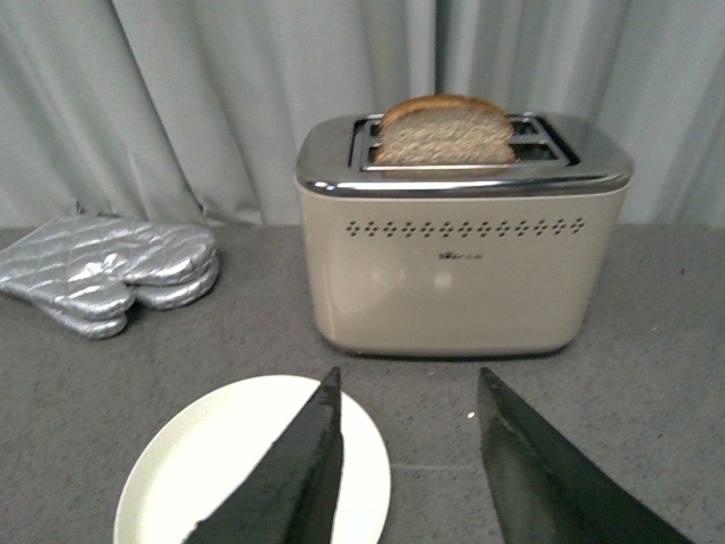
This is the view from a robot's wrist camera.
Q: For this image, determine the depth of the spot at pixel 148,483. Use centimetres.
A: 33.2 cm
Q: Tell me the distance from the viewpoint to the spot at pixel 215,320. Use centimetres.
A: 48.4 cm
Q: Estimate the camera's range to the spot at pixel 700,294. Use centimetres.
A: 48.4 cm
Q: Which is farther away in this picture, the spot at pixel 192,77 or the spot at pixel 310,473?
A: The spot at pixel 192,77
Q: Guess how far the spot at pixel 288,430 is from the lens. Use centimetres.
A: 7.8 cm
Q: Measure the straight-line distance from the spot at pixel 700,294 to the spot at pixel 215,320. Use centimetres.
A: 52.5 cm
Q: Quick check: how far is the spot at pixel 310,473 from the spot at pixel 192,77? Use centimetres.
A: 53.6 cm
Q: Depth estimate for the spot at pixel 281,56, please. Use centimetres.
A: 48.8 cm
